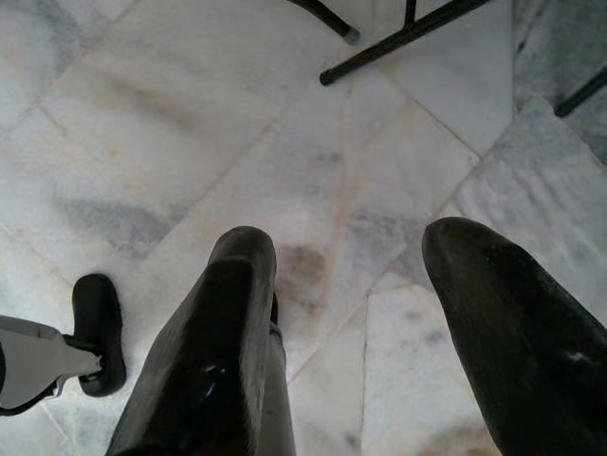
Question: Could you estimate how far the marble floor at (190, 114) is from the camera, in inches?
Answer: 25.5 inches.

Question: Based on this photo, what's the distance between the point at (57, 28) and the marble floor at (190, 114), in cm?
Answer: 27.2 centimetres.

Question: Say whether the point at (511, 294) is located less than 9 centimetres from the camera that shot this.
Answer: Yes.

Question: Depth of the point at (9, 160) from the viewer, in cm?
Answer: 63.8 centimetres.

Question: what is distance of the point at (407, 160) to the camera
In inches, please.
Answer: 26.0 inches.

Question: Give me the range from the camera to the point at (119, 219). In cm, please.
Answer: 63.5 centimetres.

